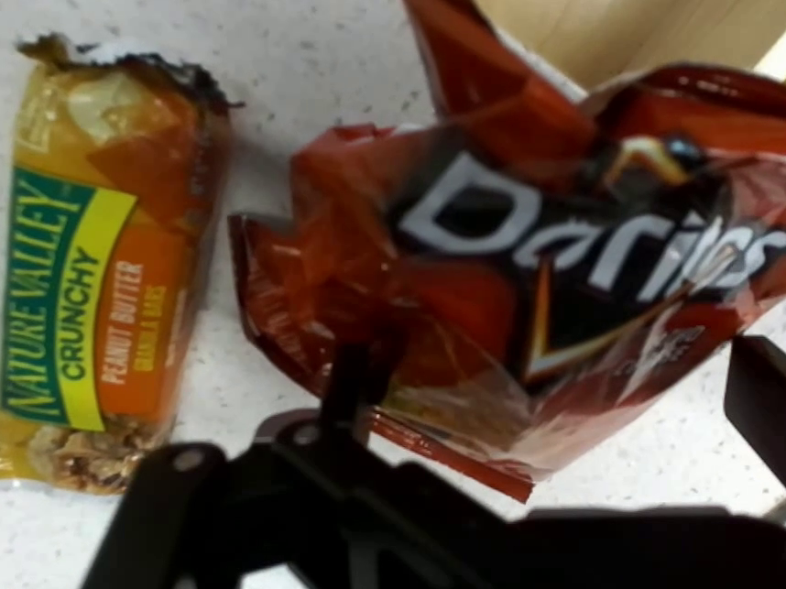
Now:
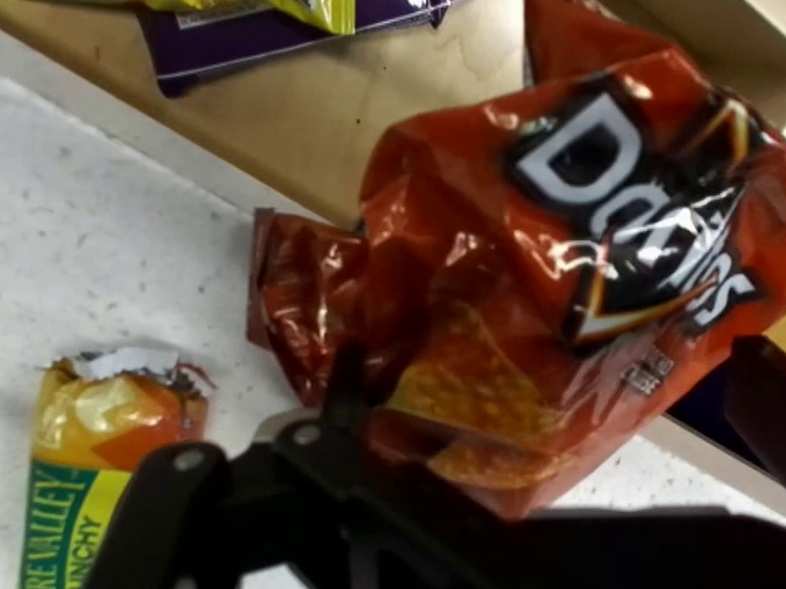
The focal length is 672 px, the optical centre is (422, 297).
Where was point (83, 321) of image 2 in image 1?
[62, 12]
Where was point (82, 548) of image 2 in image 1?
[76, 289]
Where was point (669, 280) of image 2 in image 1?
moved
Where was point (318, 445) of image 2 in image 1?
on the gripper
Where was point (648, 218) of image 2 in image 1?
moved
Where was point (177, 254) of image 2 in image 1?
out of view
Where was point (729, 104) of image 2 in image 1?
moved
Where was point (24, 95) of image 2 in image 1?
out of view
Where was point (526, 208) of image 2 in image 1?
moved
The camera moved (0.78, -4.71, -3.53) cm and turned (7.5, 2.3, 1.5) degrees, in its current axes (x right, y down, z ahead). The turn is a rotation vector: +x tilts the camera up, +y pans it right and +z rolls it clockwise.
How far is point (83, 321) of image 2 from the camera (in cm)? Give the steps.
Match in image 1: (62, 12)
Lens distortion: small
With the camera's turn undone = (62, 12) rotated by (-7.5, -2.3, -1.5) degrees = (37, 115)
Shift in y = 115 - 321 = -206 px
Pixels from centre = 115 - 297 = -182 px
Depth = (focal length * move down - pixels from centre * move ahead) / shift = (672 * (-4.71) - (-182) * (-3.53)) / (-206) = (-3165.12 - 642.46) / (-206) = -3807.58 / (-206) = 18.5 cm
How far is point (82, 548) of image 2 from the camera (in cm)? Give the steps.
Match in image 1: (76, 289)
Lens distortion: small
With the camera's turn undone = (76, 289) rotated by (-7.5, -2.3, -1.5) degrees = (39, 388)
Shift in y = 388 - 548 = -160 px
Pixels from centre = 388 - 297 = 91 px
Depth = (focal length * move down - pixels from centre * move ahead) / shift = (672 * (-4.71) - 91 * (-3.53)) / (-160) = (-3165.12 - (-321.23)) / (-160) = -2843.89 / (-160) = 17.8 cm
